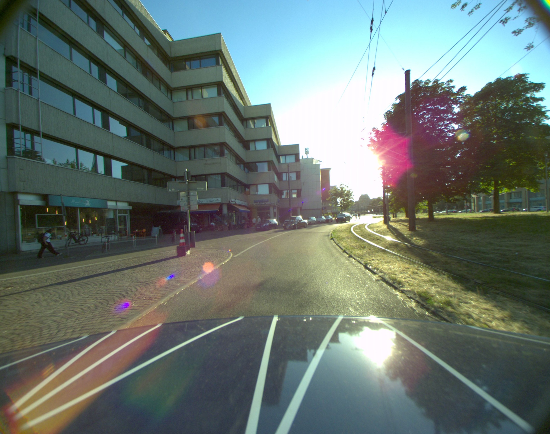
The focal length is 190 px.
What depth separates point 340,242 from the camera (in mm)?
11469

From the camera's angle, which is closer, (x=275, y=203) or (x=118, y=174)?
(x=118, y=174)

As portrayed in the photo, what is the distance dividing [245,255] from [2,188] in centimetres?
1456

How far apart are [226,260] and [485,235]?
12493mm

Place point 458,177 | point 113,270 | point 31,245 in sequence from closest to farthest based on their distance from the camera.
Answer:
point 113,270
point 31,245
point 458,177

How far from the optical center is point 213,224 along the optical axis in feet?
79.4

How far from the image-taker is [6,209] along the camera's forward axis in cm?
1097

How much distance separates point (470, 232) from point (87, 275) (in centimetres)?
1754

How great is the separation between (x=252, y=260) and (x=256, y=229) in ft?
55.5

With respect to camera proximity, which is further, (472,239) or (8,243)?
(8,243)

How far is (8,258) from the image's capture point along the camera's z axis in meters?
10.8

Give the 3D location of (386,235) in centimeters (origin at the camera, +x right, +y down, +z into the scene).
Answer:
(799, 119, 1396)

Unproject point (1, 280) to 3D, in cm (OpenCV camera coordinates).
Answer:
(-960, 215, 674)

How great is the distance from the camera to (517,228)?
1055cm

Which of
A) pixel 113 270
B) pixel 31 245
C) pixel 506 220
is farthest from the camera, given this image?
pixel 506 220

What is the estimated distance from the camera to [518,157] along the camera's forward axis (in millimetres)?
20374

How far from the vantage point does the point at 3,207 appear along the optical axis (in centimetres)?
1083

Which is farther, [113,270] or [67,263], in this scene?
[67,263]

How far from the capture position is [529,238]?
7980mm

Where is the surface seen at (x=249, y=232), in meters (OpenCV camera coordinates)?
(-3.18, 1.60, 22.79)

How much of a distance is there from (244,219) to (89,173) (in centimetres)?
1701

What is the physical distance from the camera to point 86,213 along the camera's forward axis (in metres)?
18.6

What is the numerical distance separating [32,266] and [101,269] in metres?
5.18
